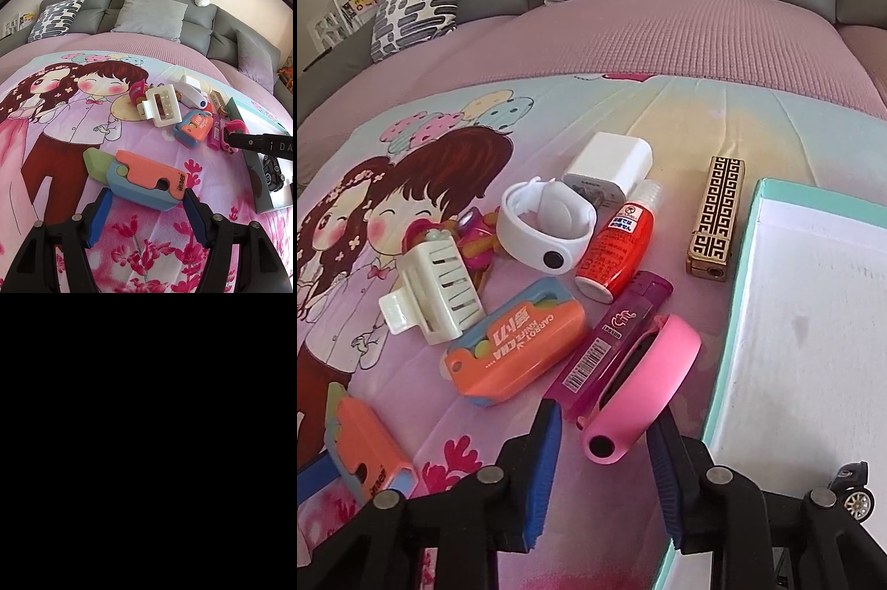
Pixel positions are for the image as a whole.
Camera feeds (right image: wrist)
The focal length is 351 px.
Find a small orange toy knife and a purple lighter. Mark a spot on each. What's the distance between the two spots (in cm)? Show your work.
Small orange toy knife: pixel (513, 347), depth ≈ 15.4 cm
Purple lighter: pixel (610, 347), depth ≈ 15.6 cm
Difference across the image ≈ 4.3 cm
Depth difference = 15.6 - 15.4 = 0.2 cm
Distance = √(difference across the image² + depth difference²) = √(4.3² + 0.2²) = 4.3 cm
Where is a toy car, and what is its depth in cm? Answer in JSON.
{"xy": [853, 491], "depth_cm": 8.4}
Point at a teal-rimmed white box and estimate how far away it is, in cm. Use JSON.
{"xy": [879, 343], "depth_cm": 13.0}
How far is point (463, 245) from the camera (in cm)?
18.4
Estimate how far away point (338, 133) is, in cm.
56.9
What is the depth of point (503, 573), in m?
0.12
